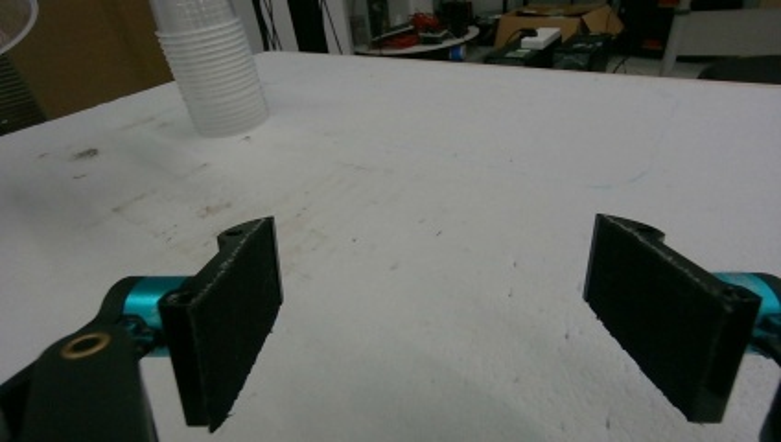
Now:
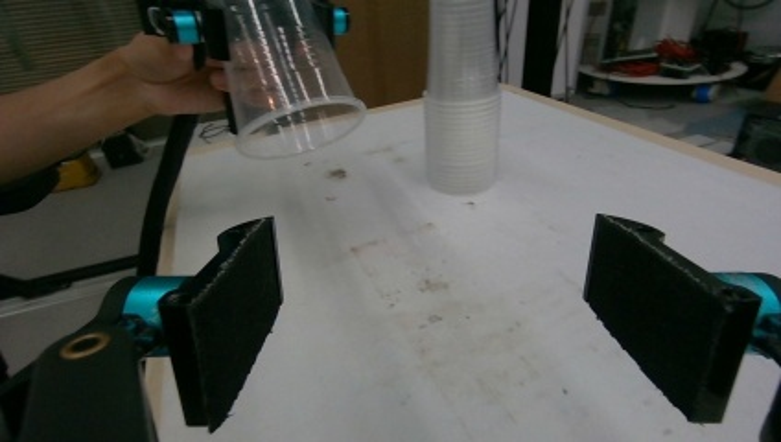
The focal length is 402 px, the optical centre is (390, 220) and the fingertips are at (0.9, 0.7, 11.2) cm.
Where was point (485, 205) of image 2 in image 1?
[261, 134]
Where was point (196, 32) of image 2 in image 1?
out of view
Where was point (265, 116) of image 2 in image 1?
out of view
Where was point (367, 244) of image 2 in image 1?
[132, 200]
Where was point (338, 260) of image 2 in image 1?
[96, 224]
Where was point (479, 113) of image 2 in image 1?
[224, 38]
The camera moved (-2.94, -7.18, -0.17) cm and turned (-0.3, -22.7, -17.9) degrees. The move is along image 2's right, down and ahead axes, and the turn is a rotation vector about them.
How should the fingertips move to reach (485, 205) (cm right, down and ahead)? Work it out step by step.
Same point in image 1: (261, 134)
Lens distortion: small
Without the rotation = (261, 134) rotated by (0.3, 22.7, 17.9) degrees = (454, 125)
Parallax in y = 125 - 205 = -80 px
Pixels from centre = 125 - 220 = -95 px
Depth = (focal length × move down - pixels from centre × move ahead) / parallax = (402 × (-7.18) - (-95) × (-0.17)) / (-80) = (-2886.36 - 16.15) / (-80) = -2902.51 / (-80) = 36.3 cm
Right of the camera = (x - centre x) × depth / focal length = (485 - 390) × 36.3 / 402 = 8.6 cm
Down from the camera = (y - centre y) × depth / focal length = (205 - 220) × 36.3 / 402 = -1.4 cm
Offset = (right, down, depth) - fingertips = (8.6, -1.4, 36.3) - (0.9, 0.7, 11.2) = (7.7, -2.1, 25.1) cm
Between the fingers? no
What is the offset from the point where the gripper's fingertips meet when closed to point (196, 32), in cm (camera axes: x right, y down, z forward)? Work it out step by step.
Same point in image 1: out of view, so can't triangulate
Depth ≈ 19.5 cm
Right of the camera = (x - centre x) × depth / focal length = (196 - 390) × 19.5 / 402 = -9.4 cm
Down from the camera = (y - centre y) × depth / focal length = (32 - 220) × 19.5 / 402 = -9.1 cm
Offset = (right, down, depth) - fingertips = (-9.4, -9.1, 19.5) - (0.9, 0.7, 11.2) = (-10.3, -9.8, 8.3) cm
Between the fingers? no
